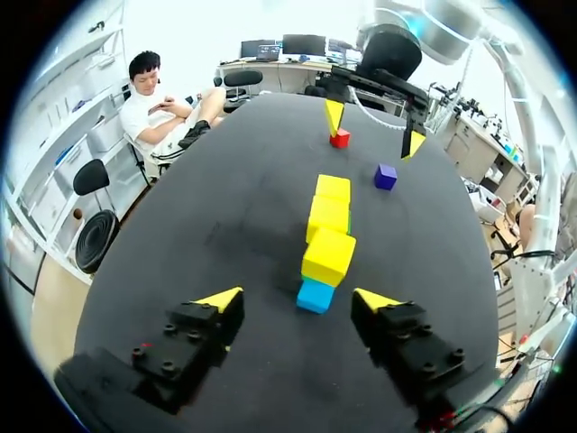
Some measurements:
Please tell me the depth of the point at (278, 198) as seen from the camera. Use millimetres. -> ~278 millimetres
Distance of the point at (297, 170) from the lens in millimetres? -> ~319 millimetres
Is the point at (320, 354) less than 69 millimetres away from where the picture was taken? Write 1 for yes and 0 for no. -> 0
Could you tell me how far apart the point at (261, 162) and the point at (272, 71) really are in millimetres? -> ~2706 millimetres
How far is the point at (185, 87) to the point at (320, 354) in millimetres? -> ~2587 millimetres
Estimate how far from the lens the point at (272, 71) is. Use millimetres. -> ~2092 millimetres
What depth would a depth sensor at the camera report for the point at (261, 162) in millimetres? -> ~328 millimetres
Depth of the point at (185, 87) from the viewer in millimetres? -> ~1546 millimetres
